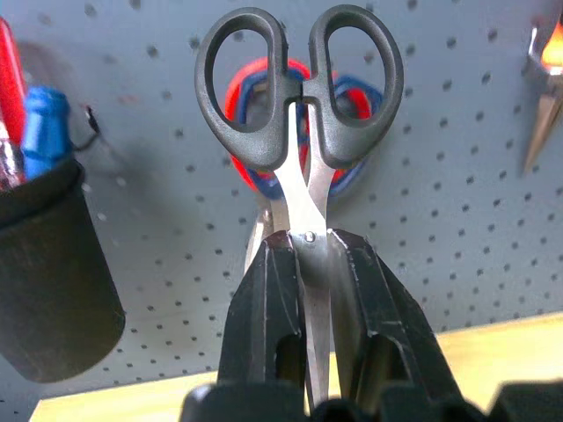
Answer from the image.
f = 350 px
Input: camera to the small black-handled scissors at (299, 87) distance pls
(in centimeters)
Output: 10.4 centimeters
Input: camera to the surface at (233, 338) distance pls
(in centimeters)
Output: 6.5 centimeters
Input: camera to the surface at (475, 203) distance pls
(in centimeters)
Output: 26.1 centimeters
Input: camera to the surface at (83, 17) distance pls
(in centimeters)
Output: 17.9 centimeters
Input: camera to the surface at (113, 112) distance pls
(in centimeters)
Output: 20.6 centimeters
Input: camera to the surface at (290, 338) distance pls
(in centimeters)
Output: 6.3 centimeters
